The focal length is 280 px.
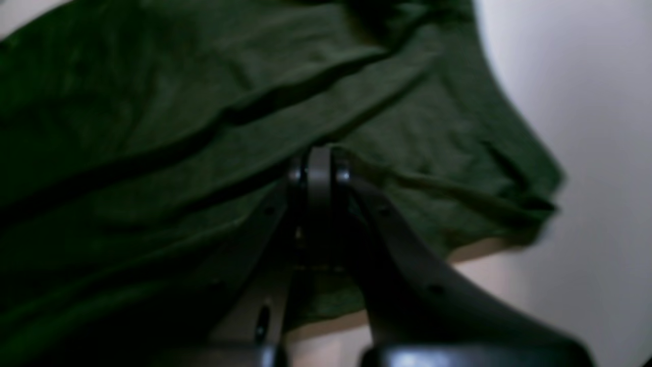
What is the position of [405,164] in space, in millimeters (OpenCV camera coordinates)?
(54, -13, 190)

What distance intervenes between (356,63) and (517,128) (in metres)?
0.125

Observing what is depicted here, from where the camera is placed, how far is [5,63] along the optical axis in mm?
243

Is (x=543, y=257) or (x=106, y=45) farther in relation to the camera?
(x=106, y=45)

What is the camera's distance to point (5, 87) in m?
0.235

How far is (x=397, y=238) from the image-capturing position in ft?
0.235

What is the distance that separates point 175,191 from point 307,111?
0.112 m

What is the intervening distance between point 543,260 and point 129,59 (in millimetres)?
343

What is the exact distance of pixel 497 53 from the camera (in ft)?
0.698

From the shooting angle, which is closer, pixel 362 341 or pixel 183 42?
pixel 362 341

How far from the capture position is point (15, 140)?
21.8 centimetres

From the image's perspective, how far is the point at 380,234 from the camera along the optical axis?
73mm

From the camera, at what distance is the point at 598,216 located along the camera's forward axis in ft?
0.575

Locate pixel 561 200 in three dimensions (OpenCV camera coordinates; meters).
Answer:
(0.152, 0.011, 0.179)

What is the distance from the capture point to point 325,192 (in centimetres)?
9.7

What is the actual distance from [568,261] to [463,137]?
98 millimetres

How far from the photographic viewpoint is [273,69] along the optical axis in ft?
0.729

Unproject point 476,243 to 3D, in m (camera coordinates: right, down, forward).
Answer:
(0.093, 0.037, 0.174)

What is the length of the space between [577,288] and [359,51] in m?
0.214

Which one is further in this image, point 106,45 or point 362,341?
point 106,45

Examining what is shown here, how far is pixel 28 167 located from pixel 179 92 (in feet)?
0.419
